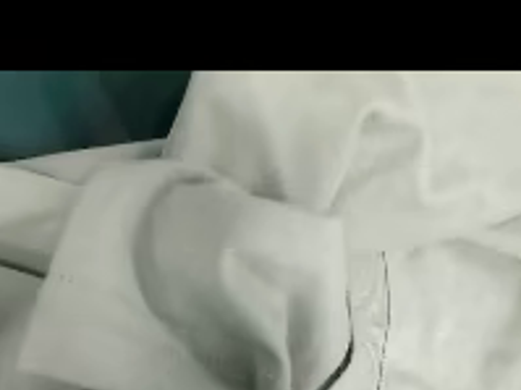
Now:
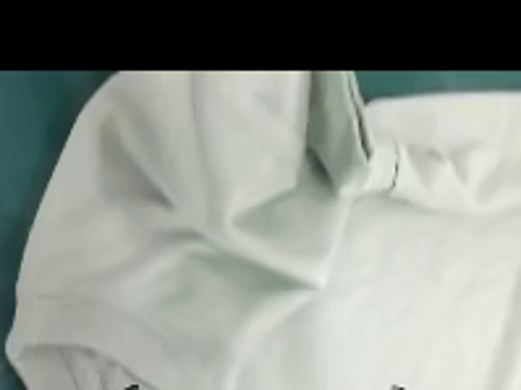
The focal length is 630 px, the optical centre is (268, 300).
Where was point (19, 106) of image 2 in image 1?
out of view
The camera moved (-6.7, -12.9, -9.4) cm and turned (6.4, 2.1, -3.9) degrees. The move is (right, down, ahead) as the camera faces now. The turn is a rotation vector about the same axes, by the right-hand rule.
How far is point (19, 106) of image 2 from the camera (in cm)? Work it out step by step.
In image 1: out of view, so can't triangulate
Depth ≈ 28.9 cm
